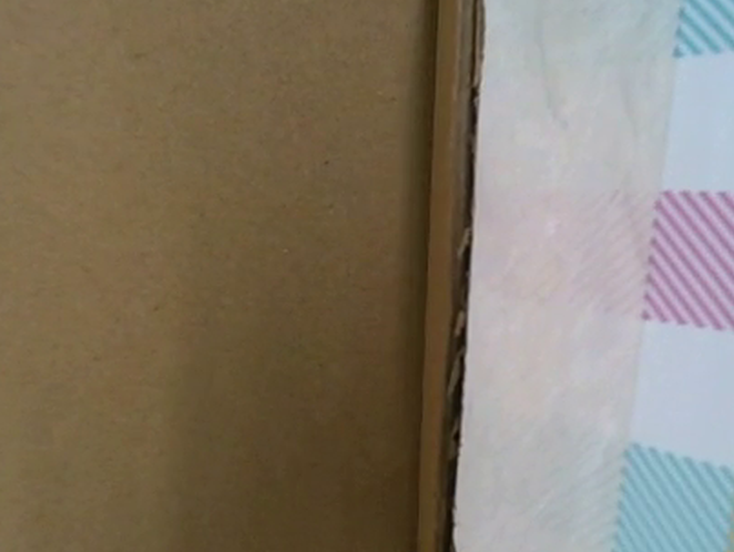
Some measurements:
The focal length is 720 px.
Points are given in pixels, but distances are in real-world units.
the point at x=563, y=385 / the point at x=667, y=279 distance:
11 cm
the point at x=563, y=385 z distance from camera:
42 cm
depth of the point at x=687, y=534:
45 cm
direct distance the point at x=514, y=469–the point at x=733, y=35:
30 cm
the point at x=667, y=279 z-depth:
47 cm
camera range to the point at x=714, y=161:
45 cm
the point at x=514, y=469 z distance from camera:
40 cm
